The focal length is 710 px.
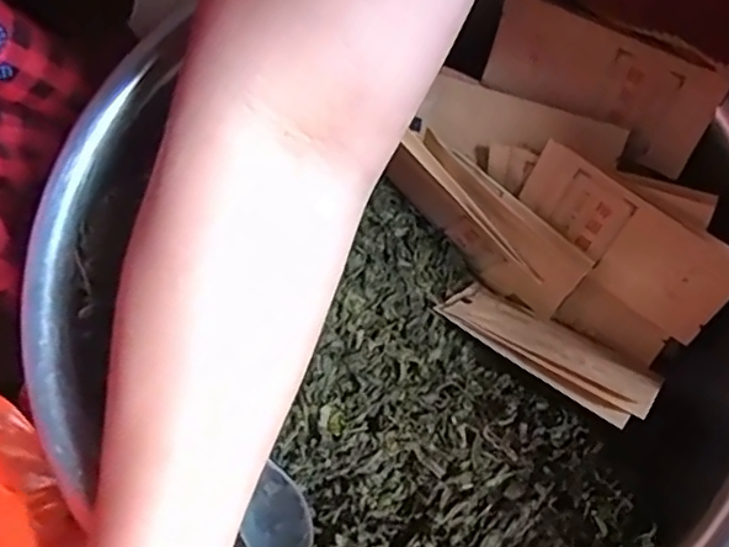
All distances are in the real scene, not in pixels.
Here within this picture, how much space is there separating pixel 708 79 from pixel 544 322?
0.141m

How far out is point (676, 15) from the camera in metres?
0.276

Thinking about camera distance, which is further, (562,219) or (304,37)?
(562,219)

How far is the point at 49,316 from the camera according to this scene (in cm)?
32.3

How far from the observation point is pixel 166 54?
35.1cm

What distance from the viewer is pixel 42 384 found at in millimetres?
314

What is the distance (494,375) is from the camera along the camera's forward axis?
13.96 inches

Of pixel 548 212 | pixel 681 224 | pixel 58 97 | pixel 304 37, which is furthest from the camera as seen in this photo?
pixel 58 97

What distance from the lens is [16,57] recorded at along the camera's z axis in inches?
14.37

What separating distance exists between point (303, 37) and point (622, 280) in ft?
0.647

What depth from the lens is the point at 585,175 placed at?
1.078 feet

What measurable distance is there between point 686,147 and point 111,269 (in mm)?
275

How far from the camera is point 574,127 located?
34.2 cm

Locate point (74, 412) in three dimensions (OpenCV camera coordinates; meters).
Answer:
(-0.124, 0.060, 0.314)

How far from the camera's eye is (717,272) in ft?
1.031

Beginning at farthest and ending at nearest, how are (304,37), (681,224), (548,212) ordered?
1. (548,212)
2. (681,224)
3. (304,37)

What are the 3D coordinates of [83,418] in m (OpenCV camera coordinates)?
(-0.121, 0.063, 0.315)

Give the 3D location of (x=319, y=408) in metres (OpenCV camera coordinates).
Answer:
(-0.021, 0.064, 0.333)

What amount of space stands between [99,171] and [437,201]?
16.4cm

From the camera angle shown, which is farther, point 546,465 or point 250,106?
point 546,465

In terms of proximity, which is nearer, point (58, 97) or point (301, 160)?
point (301, 160)

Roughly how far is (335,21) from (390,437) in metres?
0.181

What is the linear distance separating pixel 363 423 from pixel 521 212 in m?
0.130
